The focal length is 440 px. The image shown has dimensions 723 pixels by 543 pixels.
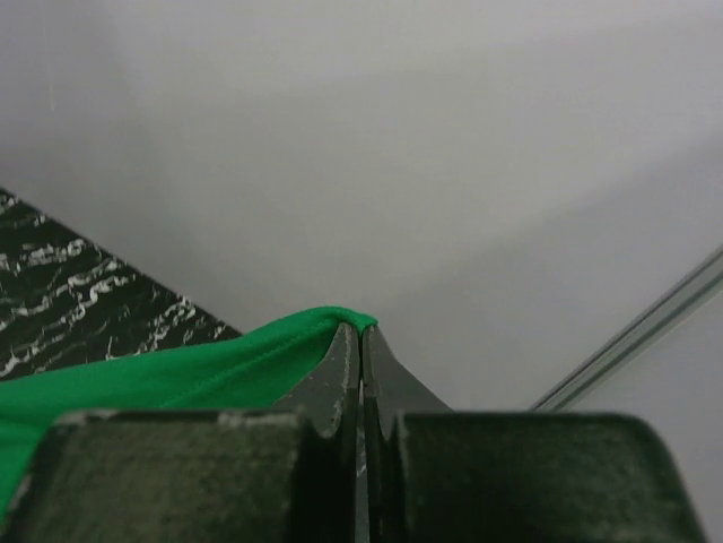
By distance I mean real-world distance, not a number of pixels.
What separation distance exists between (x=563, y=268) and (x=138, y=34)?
0.692 m

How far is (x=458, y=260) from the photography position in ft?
2.190

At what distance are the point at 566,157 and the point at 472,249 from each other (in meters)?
0.176

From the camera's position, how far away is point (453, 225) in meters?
0.640

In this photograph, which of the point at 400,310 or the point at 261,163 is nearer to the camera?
the point at 261,163

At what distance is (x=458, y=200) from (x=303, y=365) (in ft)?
1.651

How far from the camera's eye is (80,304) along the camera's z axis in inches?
29.94

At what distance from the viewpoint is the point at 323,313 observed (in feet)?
0.503

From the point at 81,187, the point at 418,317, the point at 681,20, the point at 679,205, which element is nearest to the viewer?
the point at 681,20

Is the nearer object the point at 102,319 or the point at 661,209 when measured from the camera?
the point at 661,209

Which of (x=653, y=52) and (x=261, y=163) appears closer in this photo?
(x=653, y=52)

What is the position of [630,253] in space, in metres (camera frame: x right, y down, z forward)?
(0.351, -0.030, 0.582)

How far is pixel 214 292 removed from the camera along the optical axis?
0.849 meters

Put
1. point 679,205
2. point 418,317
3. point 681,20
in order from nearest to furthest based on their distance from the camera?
point 681,20 → point 679,205 → point 418,317

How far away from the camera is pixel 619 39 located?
0.470 metres

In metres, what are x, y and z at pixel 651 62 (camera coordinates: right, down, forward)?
(0.308, -0.230, 0.472)

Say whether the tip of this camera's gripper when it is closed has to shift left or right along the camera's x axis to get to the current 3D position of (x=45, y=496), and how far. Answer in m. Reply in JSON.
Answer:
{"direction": "left", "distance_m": 0.021}

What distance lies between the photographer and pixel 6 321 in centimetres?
68.3

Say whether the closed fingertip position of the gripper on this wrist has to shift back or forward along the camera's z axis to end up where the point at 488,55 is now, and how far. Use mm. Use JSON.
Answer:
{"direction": "forward", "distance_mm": 368}

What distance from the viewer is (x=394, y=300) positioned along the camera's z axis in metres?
0.739

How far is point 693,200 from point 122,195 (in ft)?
2.864

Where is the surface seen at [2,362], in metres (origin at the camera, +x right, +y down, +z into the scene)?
(-0.530, 0.126, 0.639)

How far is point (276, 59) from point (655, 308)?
0.610 meters

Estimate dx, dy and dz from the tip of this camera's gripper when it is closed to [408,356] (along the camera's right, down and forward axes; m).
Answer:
(0.078, 0.125, 0.644)

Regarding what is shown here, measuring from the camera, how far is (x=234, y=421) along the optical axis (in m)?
0.034

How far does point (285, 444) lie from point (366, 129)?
608 mm

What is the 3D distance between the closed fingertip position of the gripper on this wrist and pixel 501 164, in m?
0.491
